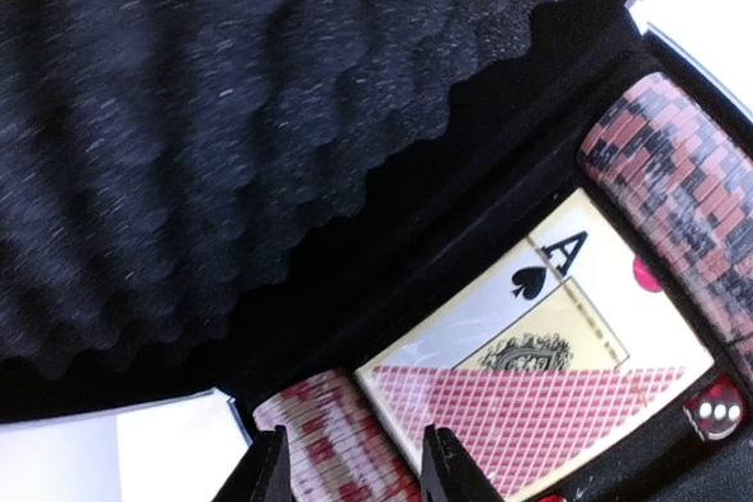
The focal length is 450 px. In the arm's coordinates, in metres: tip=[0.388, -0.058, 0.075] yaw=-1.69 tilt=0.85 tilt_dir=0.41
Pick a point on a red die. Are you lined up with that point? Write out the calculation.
Red die: pixel (715, 410)
Where the gripper would land if lowered straight down: (419, 418)
Offset right in the image: about 0.090 m
Offset up in the image: about -0.004 m
Image right, in the arm's axes = (cos(yaw), sin(yaw)) = (cos(-1.69), sin(-1.69)) = (-0.119, -0.993)
Image up, in the arm's axes = (-sin(yaw), cos(yaw)) = (0.993, -0.119)
Move = offset right * image right + offset up * image up = 0.090 * (-0.119, -0.993) + (-0.004) * (0.993, -0.119) = (-0.015, -0.089) m
Target = tip + move = (0.388, -0.058) + (-0.015, -0.089) = (0.373, -0.147) m
Length of the move = sqrt((-0.015)^2 + (-0.089)^2) = 0.090 m
Lined up (within 0.02 m)? 0.090 >= 0.02, so no
